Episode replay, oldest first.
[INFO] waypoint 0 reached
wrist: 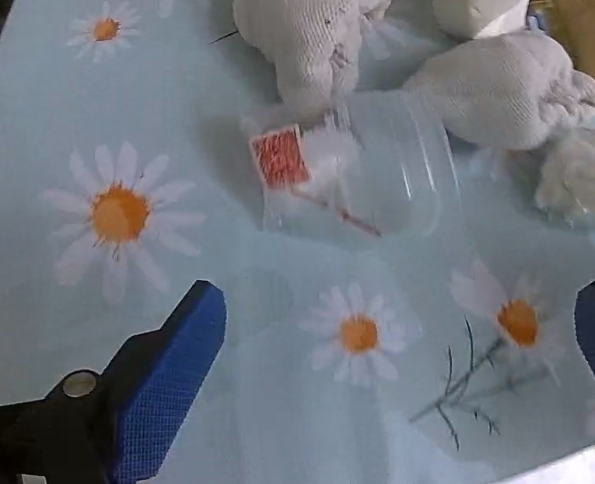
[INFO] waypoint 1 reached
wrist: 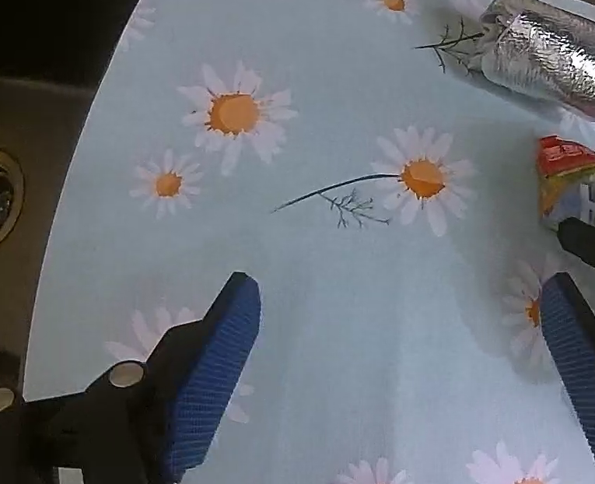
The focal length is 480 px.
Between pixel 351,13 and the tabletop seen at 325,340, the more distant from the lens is pixel 351,13.
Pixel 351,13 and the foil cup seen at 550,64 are 130 millimeters apart.
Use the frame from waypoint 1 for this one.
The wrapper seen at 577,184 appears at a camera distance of 227 millimeters.
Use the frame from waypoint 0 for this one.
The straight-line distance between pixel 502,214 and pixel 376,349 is 90 millimeters.
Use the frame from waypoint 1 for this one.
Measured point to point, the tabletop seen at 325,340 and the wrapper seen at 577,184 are 158 millimeters apart.
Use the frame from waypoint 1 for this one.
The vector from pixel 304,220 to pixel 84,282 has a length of 113 millimeters.
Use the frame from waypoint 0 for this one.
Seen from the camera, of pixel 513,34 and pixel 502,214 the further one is pixel 502,214.
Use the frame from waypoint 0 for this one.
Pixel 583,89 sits 192 millimeters from the camera.
